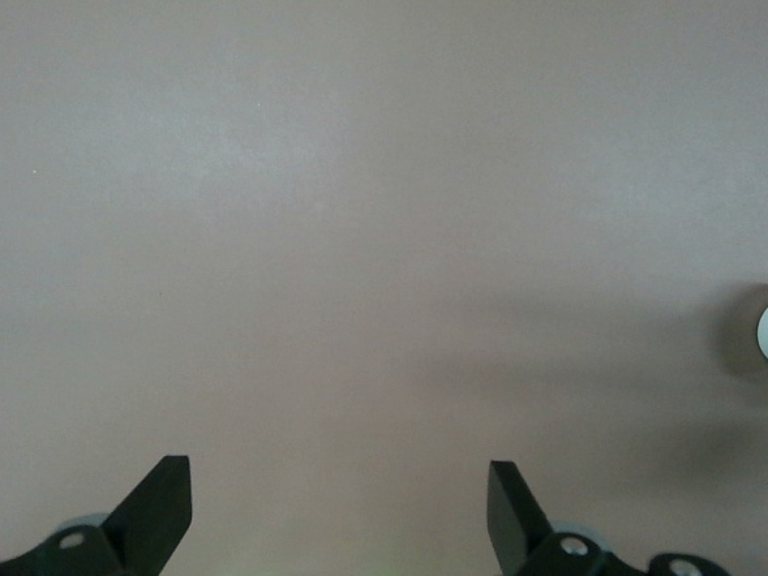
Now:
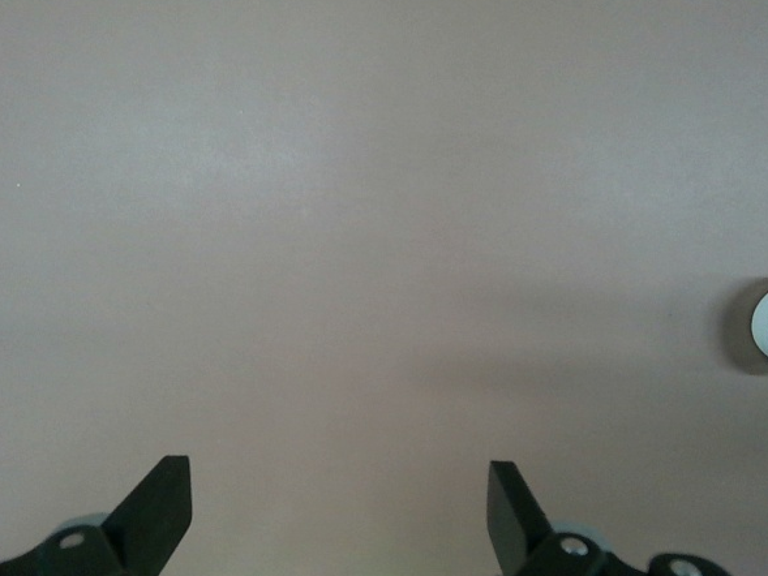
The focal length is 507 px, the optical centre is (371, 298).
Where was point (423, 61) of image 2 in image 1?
[442, 59]
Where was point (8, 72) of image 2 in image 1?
[28, 59]
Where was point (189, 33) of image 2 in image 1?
[210, 24]
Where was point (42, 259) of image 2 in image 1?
[56, 247]
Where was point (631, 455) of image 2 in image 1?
[637, 456]
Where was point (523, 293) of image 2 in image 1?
[535, 293]
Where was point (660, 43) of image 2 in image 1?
[678, 48]
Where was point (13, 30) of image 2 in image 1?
[35, 17]
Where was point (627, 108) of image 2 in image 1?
[644, 112]
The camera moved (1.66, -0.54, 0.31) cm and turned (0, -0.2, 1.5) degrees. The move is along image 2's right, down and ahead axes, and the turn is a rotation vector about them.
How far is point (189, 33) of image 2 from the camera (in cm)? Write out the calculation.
Match in image 1: (210, 24)
Lens distortion: small
Corrected for the turn = (210, 24) rotated by (0, 0.2, -1.5) degrees = (205, 29)
Disparity in x = 205 − 189 = 16 px
Pixels from centre = 205 − 371 = -166 px
Depth = (focal length × move right − pixels from centre × move ahead) / disparity = (507 × 1.66 − (-166) × 0.31) / 16 = (841.62 − (-51.46)) / 16 = 893.08 / 16 = 55.8 cm
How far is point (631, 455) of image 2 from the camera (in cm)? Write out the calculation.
Match in image 1: (637, 456)
Lens distortion: small
Corrected for the turn = (637, 456) rotated by (0, 0.2, -1.5) degrees = (643, 449)
Disparity in x = 643 − 631 = 12 px
Pixels from centre = 643 − 371 = 272 px
Depth = (focal length × move right − pixels from centre × move ahead) / disparity = (507 × 1.66 − 272 × 0.31) / 12 = (841.62 − 84.32) / 12 = 757.3 / 12 = 63.1 cm
